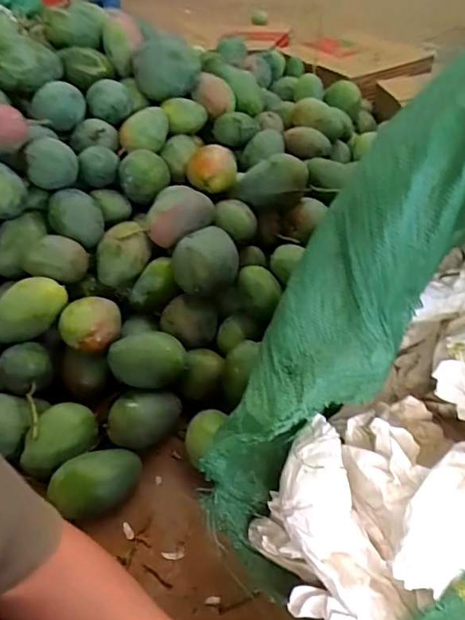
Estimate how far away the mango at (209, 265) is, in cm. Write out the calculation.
Opposite edges: (205, 227), (204, 296)
Actual size ≈ 13.5 cm
Size in the image = √((205 - 204)² + (296 - 227)²) = 69 px
Focal length ≈ 470 px
Depth = focal length × actual size / size in the image = 470 × 13.5 / 69 = 92.0 cm
